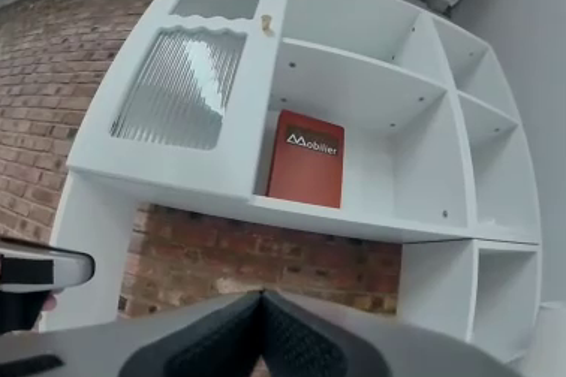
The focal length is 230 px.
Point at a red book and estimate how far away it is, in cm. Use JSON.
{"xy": [306, 160], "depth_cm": 51.5}
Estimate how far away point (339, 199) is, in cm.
50.3
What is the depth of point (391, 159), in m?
0.616
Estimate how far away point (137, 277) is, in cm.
55.0
